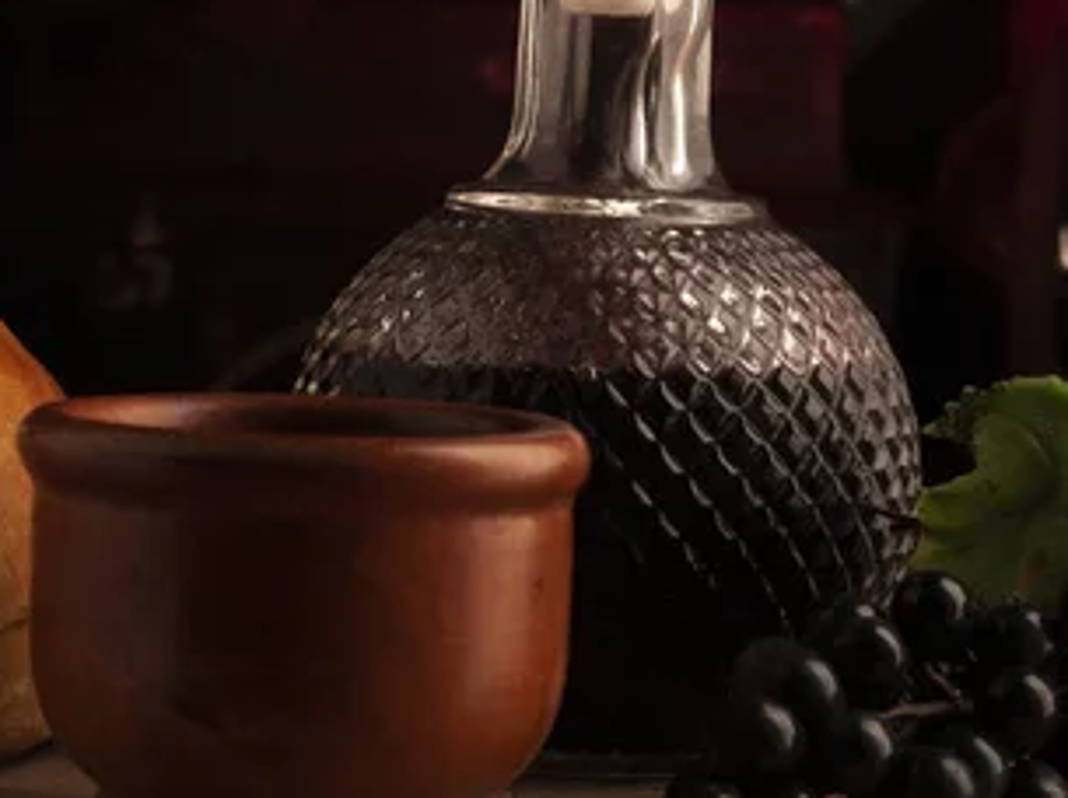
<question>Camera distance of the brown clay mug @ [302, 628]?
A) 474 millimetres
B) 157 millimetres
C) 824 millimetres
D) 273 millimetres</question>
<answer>C)</answer>
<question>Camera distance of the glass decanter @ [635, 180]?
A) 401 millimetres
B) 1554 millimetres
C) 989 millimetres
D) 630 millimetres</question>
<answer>C)</answer>
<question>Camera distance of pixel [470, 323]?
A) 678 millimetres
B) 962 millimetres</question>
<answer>B)</answer>
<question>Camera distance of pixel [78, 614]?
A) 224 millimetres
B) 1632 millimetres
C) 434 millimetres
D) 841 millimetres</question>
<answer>D)</answer>
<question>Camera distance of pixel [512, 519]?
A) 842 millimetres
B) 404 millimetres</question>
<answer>A)</answer>
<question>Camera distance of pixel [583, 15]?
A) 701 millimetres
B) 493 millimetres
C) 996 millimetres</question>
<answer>C)</answer>
